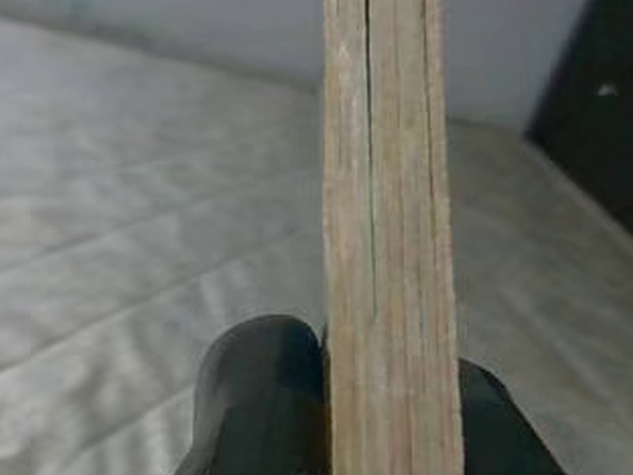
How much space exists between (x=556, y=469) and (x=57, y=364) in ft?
1.904

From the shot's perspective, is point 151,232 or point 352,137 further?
point 151,232

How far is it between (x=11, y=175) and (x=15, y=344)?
269mm

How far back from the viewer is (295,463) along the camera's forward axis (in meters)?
0.067

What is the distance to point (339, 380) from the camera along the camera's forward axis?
64 millimetres

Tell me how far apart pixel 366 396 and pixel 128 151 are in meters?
0.928

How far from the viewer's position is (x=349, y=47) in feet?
0.248

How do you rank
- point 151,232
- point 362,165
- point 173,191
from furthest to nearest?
point 173,191 → point 151,232 → point 362,165

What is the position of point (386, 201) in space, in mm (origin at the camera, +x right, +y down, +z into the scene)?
(6, -3, 69)

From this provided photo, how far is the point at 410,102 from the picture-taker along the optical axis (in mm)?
72

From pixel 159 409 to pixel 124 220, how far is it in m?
0.273

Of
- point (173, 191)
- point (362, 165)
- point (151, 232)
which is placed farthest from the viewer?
point (173, 191)

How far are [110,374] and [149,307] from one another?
0.103m

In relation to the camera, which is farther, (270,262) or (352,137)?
(270,262)

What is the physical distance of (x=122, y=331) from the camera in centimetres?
66.4

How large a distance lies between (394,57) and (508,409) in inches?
1.36

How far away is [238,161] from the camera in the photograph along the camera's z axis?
3.396 ft

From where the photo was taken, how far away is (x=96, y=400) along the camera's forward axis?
58.5cm

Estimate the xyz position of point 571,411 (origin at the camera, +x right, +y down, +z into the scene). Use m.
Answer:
(0.250, 0.172, 0.798)

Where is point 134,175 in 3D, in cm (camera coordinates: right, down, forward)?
(-20.0, -6.6, 90.8)

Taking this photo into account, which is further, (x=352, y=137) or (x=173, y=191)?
(x=173, y=191)

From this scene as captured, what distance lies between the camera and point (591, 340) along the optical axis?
0.942m

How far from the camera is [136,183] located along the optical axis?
2.940 ft
